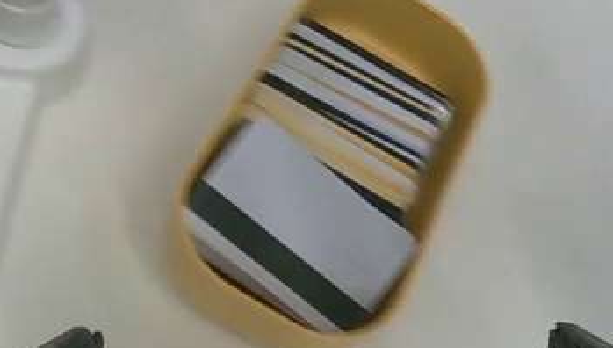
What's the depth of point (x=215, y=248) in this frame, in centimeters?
30.2cm
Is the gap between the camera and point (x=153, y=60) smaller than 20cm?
Nope
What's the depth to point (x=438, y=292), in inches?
14.2in
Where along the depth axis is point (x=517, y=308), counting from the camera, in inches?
14.6in
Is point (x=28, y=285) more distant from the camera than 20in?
Nope
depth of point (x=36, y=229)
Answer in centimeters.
31.2cm
